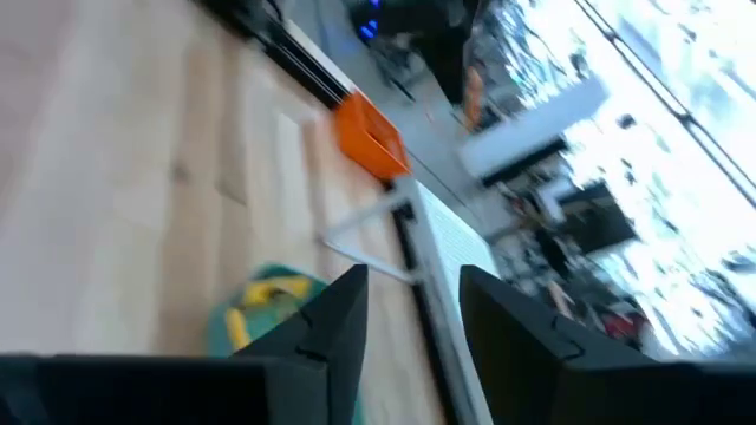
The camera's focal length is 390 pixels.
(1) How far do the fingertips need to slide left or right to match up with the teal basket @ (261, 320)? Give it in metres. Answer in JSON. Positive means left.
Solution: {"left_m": 0.091}
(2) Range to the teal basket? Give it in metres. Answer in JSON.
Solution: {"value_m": 0.263}
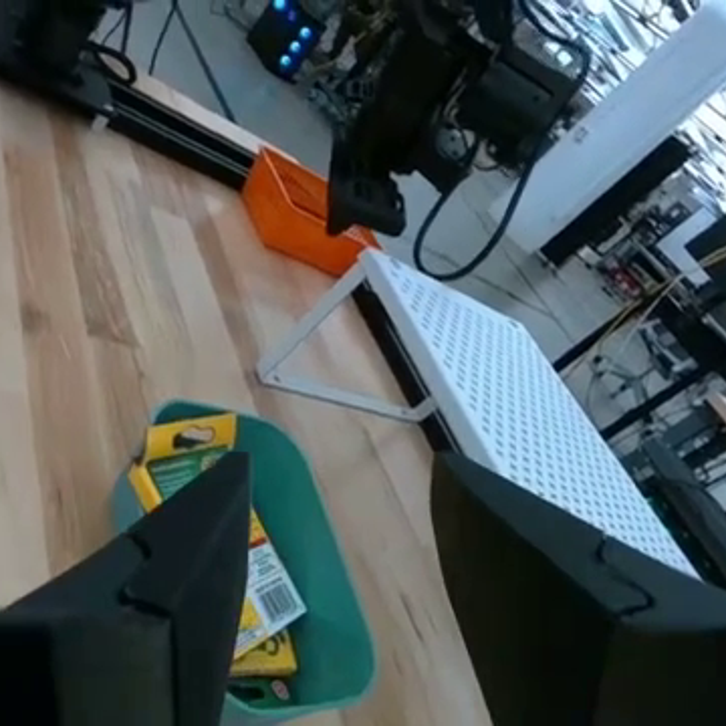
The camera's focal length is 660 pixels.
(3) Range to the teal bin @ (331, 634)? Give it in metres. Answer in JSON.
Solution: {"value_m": 0.332}
